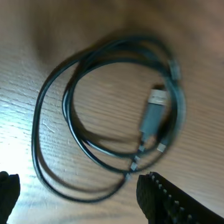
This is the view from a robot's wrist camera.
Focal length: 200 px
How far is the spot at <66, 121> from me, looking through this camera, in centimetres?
about 16.5 cm
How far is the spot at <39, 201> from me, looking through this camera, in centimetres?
about 18.7 cm
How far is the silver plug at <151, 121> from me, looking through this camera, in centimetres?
about 18.4 cm
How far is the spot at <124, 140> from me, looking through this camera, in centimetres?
about 19.0 cm
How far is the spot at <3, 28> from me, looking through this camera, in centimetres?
about 13.0 cm
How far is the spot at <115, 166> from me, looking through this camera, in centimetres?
about 19.8 cm
